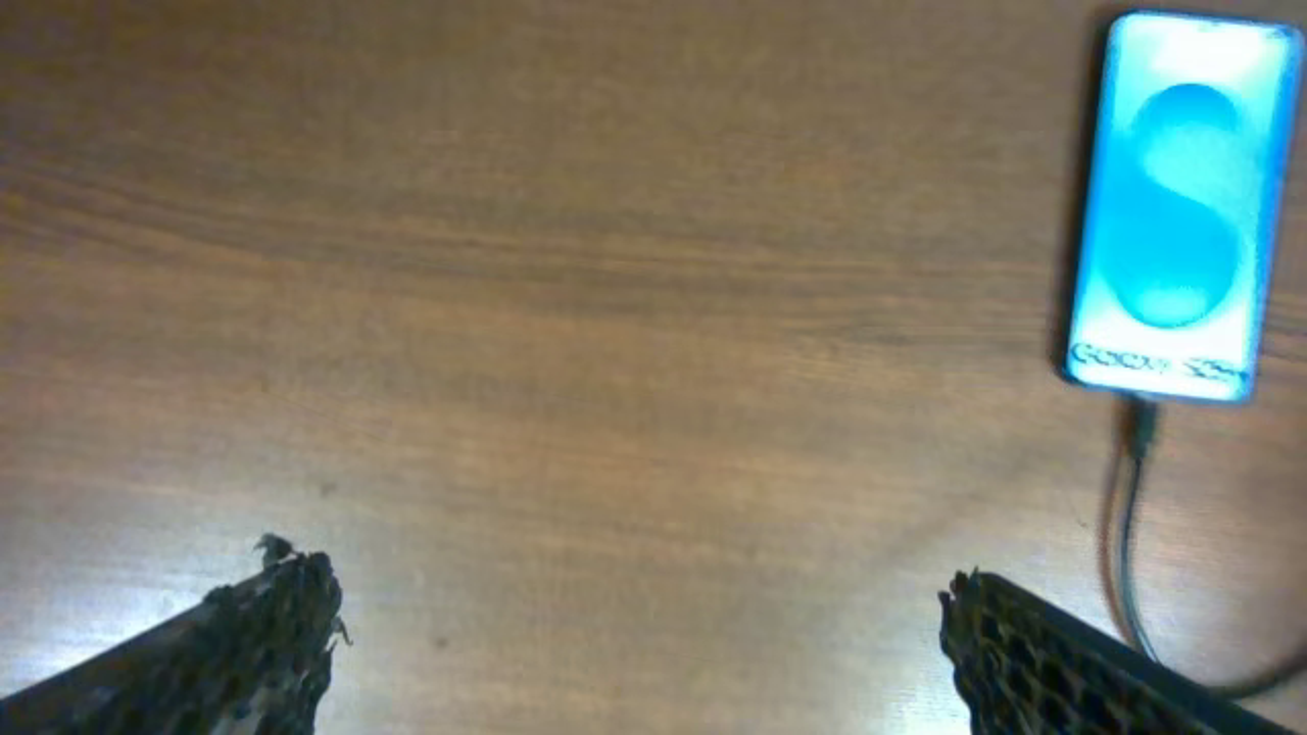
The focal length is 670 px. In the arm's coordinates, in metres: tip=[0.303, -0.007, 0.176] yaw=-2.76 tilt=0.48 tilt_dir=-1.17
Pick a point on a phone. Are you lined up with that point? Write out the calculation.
Phone: at (1199, 72)
Spot straight below the gripper: (655, 456)
Gap right in the image ≈ 0.227 m
Gap up in the image ≈ 0.166 m
Image right, in the arm's axes = (cos(yaw), sin(yaw)) = (cos(-2.76), sin(-2.76)) = (-0.928, -0.372)
Image up, in the arm's axes = (-sin(yaw), cos(yaw)) = (0.372, -0.928)
Move = gap right × image right + gap up × image up = 0.227 × (-0.928, -0.372) + 0.166 × (0.372, -0.928) = (-0.149, -0.238) m
New position = tip + move = (0.303, -0.007) + (-0.149, -0.238) = (0.154, -0.245) m
Length of the move = √((-0.149)² + (-0.238)²) = 0.281 m
Lined up (within 0.02 m)? 0.281 ≥ 0.02, so no
